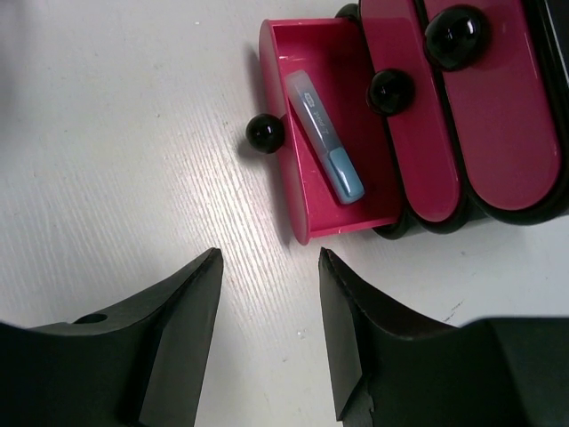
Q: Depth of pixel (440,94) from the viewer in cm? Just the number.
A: 20.3
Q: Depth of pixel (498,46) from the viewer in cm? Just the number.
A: 16.1
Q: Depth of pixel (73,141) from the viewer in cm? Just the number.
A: 25.4
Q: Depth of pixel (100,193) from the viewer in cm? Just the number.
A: 25.5
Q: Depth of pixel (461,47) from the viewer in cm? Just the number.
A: 16.5
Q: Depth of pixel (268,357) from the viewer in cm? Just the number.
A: 27.6
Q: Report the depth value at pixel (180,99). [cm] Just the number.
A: 28.1
